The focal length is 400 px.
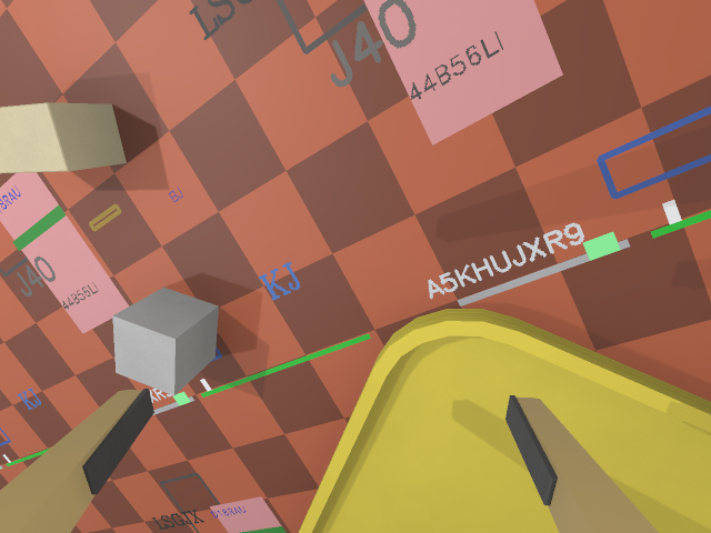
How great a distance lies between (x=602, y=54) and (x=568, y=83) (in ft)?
0.042

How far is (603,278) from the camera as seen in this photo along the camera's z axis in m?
0.161

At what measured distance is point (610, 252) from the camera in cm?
15.7

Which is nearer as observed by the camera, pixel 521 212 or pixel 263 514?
pixel 521 212

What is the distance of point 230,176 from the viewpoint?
0.191 metres

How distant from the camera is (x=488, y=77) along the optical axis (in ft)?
0.484

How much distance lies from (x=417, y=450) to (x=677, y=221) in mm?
160

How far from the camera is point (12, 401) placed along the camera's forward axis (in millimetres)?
310

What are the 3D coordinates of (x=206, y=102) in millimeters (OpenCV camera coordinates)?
(-68, -75, 181)

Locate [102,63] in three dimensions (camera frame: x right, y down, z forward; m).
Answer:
(-0.120, -0.096, 0.188)

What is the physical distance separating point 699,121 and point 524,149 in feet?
0.181

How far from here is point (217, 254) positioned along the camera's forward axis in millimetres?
209

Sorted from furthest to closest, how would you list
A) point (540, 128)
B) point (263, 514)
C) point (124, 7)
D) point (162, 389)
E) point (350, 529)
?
point (263, 514) → point (350, 529) → point (162, 389) → point (124, 7) → point (540, 128)

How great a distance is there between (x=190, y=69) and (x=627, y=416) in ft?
0.817

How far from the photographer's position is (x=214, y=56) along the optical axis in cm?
17.2

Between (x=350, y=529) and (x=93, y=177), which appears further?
(x=350, y=529)

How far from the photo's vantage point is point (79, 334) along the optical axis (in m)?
0.261
